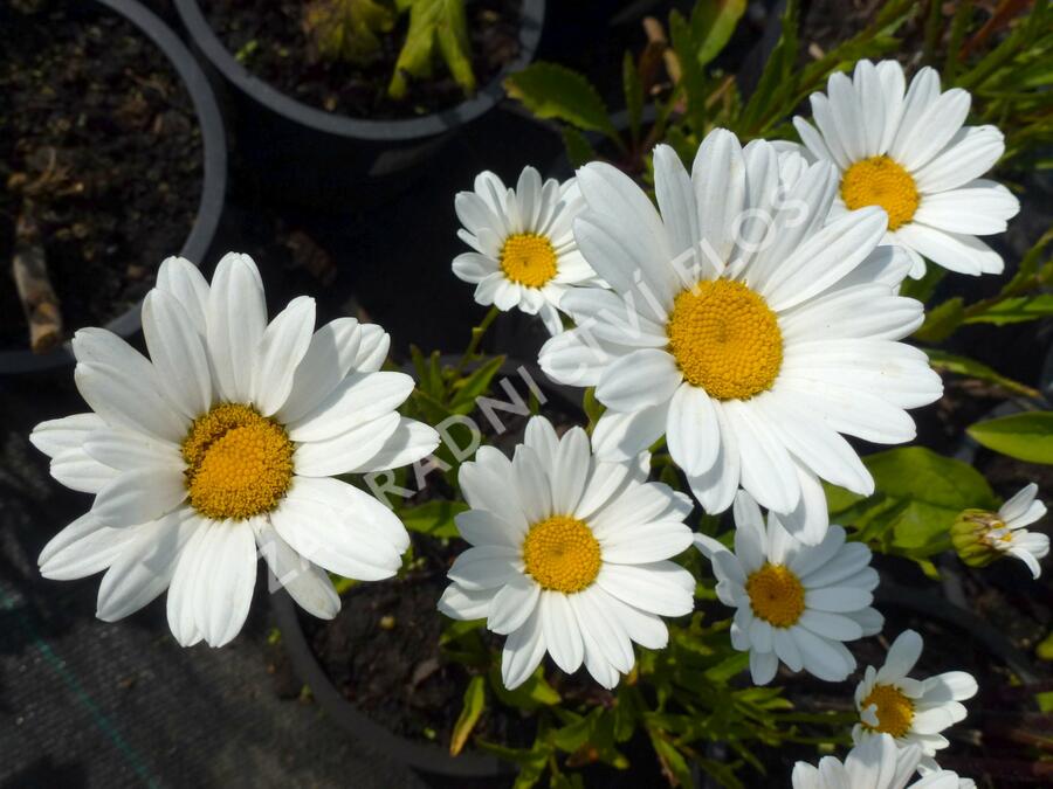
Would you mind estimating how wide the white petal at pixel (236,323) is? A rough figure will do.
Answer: It's about 1 centimeter across.
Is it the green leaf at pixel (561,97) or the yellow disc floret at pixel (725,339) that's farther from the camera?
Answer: Looks like the green leaf.
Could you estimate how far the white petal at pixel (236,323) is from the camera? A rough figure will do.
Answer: Estimated at 24 centimeters.
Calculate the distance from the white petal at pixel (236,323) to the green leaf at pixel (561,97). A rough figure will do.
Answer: About 18 centimeters.
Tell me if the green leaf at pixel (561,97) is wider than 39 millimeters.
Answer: No
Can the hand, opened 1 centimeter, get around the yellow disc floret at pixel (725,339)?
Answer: No
